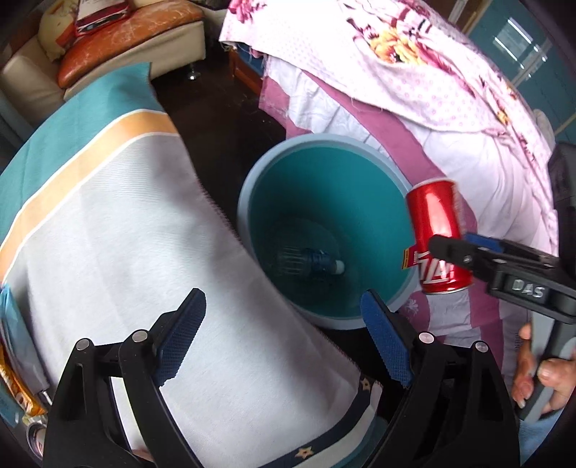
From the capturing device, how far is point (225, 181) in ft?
2.488

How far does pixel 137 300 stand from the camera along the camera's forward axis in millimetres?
134

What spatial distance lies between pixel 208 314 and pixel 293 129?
41.8 cm

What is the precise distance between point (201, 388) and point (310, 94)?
45.4 cm

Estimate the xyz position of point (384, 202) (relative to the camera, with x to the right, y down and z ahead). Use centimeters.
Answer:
(15.6, -4.7, 30.7)

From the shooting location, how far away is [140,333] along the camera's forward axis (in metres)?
0.066

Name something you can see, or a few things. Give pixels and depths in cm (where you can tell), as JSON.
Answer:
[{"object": "can", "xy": [434, 210], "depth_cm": 14.7}, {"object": "blue label", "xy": [309, 260]}, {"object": "orange cushion", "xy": [119, 32]}, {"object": "teal bin", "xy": [324, 201], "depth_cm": 39.9}, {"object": "covered table", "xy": [126, 230], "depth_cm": 14.5}]

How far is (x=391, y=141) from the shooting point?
0.950ft

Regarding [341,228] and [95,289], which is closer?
[95,289]

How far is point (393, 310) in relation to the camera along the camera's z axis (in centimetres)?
21.1

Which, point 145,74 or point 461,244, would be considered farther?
point 145,74

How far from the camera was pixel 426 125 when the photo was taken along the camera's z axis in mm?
215

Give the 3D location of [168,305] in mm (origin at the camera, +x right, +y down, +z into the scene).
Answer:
(-80, 50, 137)

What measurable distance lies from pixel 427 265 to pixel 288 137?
0.420m

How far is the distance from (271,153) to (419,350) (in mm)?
235

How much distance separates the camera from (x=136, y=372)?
4.7cm

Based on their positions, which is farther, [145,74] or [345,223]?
[345,223]

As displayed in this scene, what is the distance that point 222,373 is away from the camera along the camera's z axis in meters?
0.129
